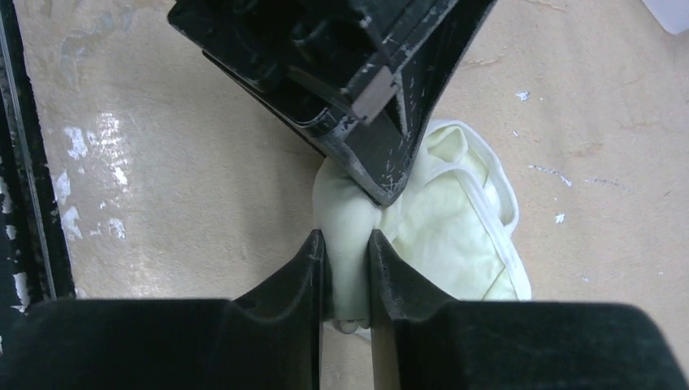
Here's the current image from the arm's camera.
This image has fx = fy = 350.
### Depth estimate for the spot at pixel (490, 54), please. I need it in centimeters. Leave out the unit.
19.1

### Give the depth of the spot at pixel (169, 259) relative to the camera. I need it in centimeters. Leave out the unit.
14.3

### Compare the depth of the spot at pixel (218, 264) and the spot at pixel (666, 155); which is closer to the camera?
spot at pixel (218, 264)

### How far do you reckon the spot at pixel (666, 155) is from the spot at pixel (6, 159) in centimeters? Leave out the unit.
34.1

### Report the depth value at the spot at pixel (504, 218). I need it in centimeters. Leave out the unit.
18.1

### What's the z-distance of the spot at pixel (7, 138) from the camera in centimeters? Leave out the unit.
13.0

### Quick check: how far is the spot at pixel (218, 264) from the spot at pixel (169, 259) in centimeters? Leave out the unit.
1.9

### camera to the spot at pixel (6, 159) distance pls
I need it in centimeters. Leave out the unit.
13.0

